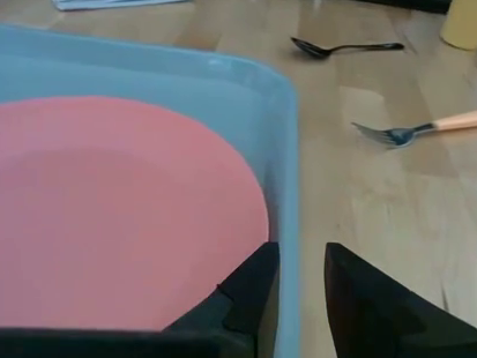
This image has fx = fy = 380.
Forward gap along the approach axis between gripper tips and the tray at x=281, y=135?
18.8 cm

